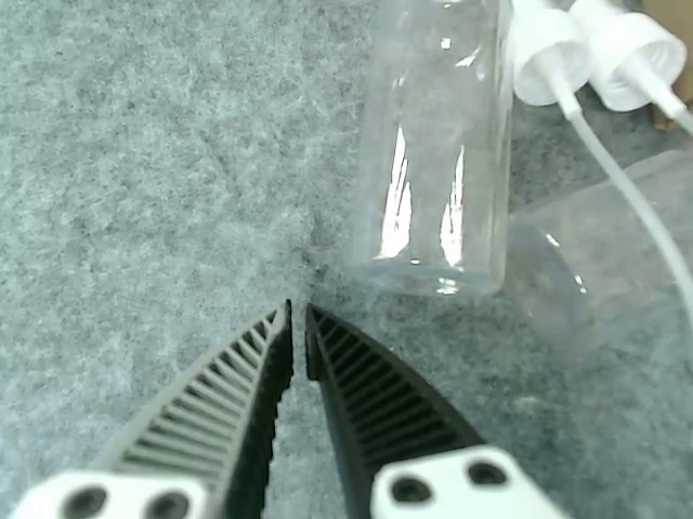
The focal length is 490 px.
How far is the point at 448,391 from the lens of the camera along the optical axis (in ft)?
0.451

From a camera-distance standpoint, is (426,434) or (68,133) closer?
(426,434)

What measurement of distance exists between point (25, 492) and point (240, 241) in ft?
0.308

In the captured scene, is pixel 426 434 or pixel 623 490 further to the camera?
pixel 623 490

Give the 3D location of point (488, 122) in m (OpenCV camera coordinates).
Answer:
(0.039, -0.039, 0.135)

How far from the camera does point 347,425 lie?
0.090 metres

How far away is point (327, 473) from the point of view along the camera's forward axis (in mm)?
135

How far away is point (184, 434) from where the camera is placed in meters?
0.086

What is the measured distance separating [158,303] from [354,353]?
6.8 cm

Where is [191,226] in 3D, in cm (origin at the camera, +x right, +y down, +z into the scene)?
(-4.8, -1.2, 15.1)

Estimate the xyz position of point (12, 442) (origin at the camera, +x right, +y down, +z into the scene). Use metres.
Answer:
(-0.097, 0.052, 0.142)

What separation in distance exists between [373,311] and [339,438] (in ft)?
0.178

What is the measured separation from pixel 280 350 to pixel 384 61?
9.4cm

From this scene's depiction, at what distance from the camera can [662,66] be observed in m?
0.135

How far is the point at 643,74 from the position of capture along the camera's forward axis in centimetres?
13.4

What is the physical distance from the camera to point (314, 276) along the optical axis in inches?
5.73

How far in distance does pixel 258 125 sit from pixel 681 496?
16.1 cm

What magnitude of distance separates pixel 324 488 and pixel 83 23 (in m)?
0.169

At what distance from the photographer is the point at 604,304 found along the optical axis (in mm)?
139

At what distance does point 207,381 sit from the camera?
0.332 ft

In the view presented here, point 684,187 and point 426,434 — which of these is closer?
point 426,434
